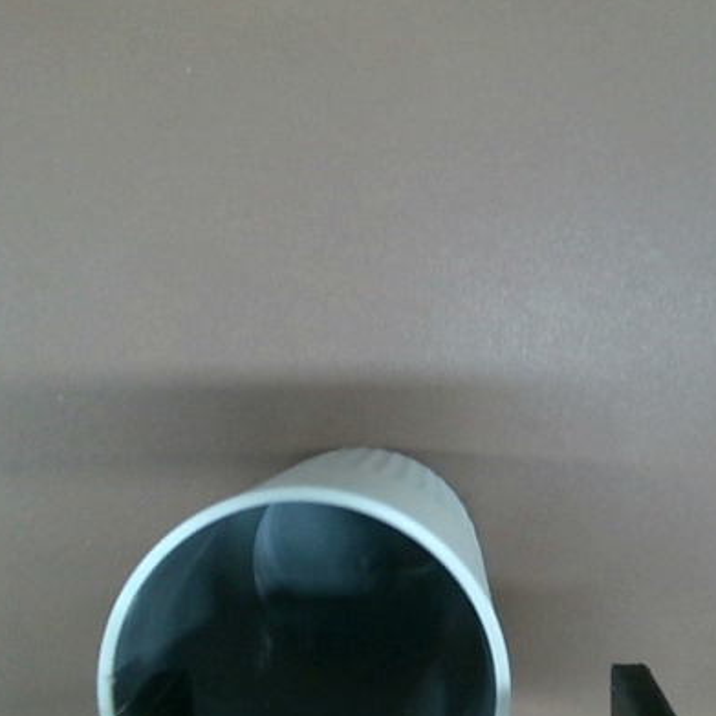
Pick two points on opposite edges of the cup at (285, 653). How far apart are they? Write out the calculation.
Physical size ≈ 7.6 cm
Edges: (101, 653), (506, 653)
Apparent size = 506 - 101 = 405 px
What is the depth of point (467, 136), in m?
0.212
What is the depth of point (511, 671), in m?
0.225
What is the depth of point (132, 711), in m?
0.129
